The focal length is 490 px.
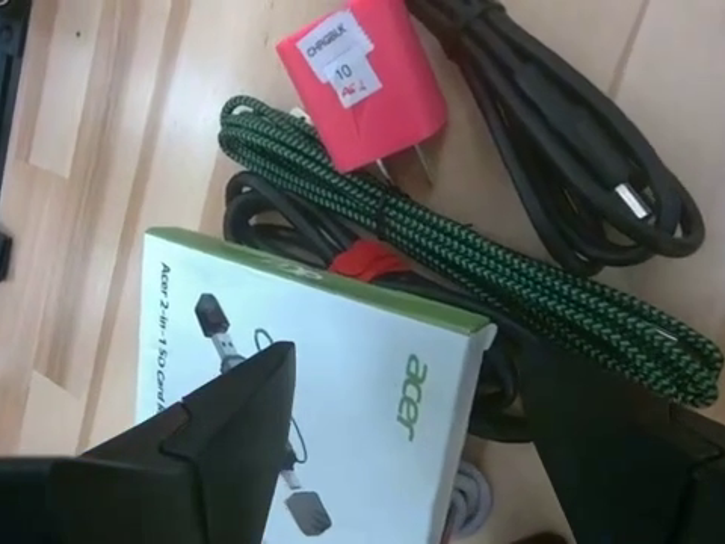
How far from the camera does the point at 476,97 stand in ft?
0.447

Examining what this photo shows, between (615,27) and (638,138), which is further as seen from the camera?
(615,27)

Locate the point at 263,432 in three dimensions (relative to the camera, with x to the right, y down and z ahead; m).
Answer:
(-0.017, 0.027, 0.083)

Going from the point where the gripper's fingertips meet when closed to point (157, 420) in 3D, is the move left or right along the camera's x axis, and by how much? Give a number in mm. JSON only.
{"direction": "left", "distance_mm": 39}

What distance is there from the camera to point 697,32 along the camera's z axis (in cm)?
12.9

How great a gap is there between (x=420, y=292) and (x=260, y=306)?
0.046 metres

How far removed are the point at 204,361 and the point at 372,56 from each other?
0.330 feet

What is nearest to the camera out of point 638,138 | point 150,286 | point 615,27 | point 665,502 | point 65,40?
point 665,502

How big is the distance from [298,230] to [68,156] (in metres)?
0.150

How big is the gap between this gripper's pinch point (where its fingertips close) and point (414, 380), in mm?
6

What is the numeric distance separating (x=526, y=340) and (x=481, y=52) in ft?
0.263

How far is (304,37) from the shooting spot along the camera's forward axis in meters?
0.125

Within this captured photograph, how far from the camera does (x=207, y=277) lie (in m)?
0.146

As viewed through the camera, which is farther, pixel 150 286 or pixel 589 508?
pixel 150 286

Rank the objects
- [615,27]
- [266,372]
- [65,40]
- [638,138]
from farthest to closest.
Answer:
[65,40] → [615,27] → [638,138] → [266,372]

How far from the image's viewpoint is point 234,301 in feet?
0.463

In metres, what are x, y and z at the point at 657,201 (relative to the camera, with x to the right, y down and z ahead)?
(0.069, -0.016, 0.114)

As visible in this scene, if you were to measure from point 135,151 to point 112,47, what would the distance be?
0.052 meters

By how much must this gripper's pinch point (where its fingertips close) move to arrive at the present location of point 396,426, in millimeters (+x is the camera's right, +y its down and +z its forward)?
(-2, 17, 7)

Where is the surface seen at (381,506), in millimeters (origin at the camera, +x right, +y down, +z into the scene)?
(5, 58, 121)

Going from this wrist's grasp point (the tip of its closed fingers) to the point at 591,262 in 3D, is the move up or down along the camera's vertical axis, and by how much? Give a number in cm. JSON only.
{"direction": "up", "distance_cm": 2.2}

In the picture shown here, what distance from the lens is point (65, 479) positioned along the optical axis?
3.6 cm

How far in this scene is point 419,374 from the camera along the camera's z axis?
11.1cm

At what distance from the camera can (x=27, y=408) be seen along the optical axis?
0.257 m

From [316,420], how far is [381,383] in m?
0.024

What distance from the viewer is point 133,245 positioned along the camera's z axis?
220mm
